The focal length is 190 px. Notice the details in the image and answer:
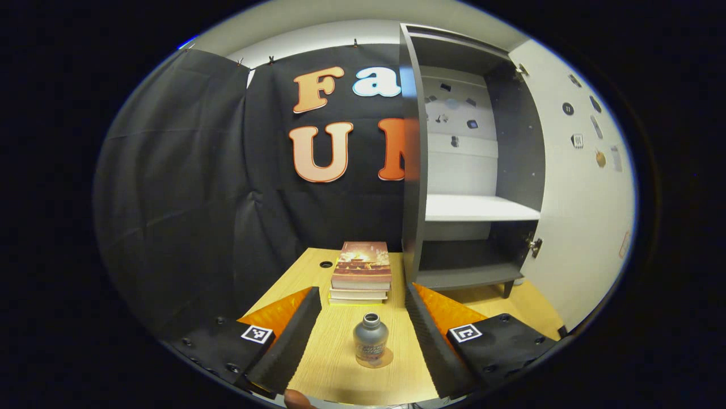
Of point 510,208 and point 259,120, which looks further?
point 259,120

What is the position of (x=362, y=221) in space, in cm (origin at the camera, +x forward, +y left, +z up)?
(90.3, -0.5, -8.4)

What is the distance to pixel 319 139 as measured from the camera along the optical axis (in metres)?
0.841

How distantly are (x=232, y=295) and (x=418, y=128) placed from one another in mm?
1128

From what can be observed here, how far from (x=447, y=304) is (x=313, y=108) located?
40.02 inches

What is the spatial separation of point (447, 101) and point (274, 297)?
3.464 ft

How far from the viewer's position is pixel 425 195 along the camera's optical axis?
1.169 ft

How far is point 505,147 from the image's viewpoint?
0.492 metres

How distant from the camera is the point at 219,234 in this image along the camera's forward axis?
0.672m

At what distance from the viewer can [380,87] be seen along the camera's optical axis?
739 mm

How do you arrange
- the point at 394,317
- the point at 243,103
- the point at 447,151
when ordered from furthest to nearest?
1. the point at 243,103
2. the point at 447,151
3. the point at 394,317

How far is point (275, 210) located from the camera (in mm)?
973

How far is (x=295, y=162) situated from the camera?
881 millimetres

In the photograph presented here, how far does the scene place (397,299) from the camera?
0.505 metres

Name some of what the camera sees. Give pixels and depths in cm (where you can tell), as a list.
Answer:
- round coaster [384,360]
- grey cabinet [471,193]: 62.3 cm

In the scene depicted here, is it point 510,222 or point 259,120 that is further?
point 259,120

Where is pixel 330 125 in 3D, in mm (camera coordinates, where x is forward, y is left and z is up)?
(810, 156, 455)

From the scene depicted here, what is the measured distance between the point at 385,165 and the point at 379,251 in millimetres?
448
